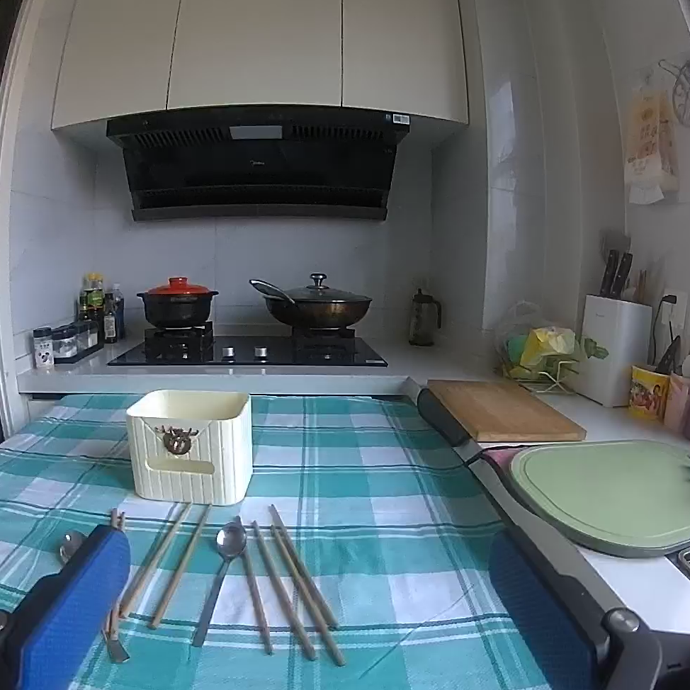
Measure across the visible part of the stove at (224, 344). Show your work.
Physical size ≈ 70.4 cm
Edges: (141, 344), (368, 344)
Size in the image = 368 - 141 = 227 px
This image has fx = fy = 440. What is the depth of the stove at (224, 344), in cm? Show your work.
Depth = focal length × physical size / size in the image = 440 × 70.4 / 227 = 136.5 cm
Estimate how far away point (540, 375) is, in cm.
96.7
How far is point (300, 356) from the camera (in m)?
1.210
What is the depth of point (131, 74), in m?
0.941
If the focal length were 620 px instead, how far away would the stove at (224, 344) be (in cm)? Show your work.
Depth = focal length × physical size / size in the image = 620 × 70.4 / 227 = 192.3 cm
